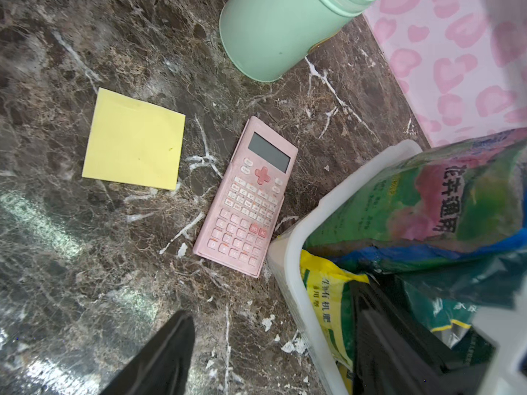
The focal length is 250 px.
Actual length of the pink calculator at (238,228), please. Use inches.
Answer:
6.2 in
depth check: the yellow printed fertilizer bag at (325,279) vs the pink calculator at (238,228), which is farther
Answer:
the pink calculator
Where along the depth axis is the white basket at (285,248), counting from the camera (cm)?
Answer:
20.7 cm
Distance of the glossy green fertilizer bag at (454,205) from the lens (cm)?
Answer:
17.1 cm
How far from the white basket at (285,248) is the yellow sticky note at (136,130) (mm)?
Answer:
171 mm
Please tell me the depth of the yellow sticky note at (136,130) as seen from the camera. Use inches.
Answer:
9.2 in
